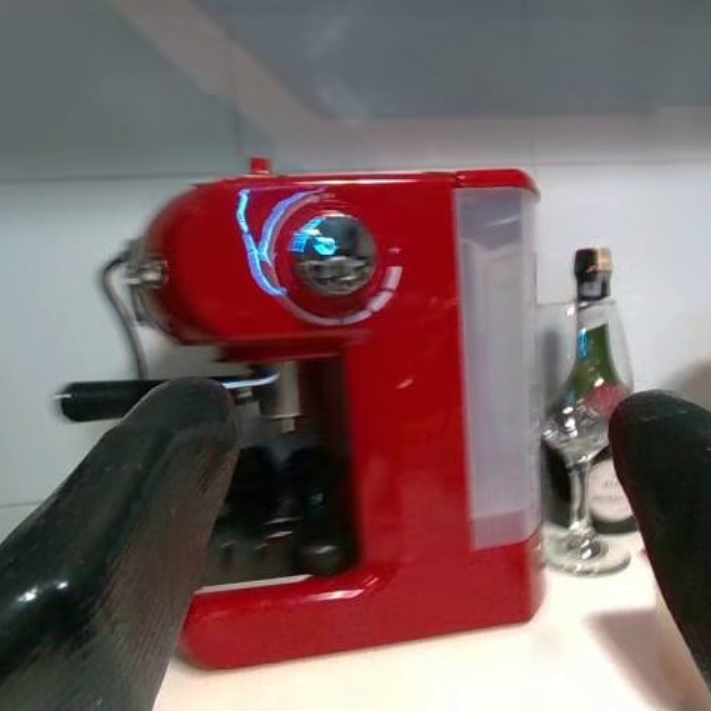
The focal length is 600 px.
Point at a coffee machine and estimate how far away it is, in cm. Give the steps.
Location: (366, 296)
Edge pixels: (296, 174), (303, 654)
Size in the image = sqrt((303 - 296)^2 + (654 - 174)^2) = 480 px
Actual size ≈ 27.0 cm
Depth = focal length * actual size / size in the image = 600 * 27.0 / 480 = 33.8 cm
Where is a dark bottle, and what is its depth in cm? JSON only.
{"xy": [597, 381], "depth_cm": 49.0}
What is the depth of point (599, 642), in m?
0.344
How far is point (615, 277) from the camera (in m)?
0.597
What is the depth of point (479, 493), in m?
0.360
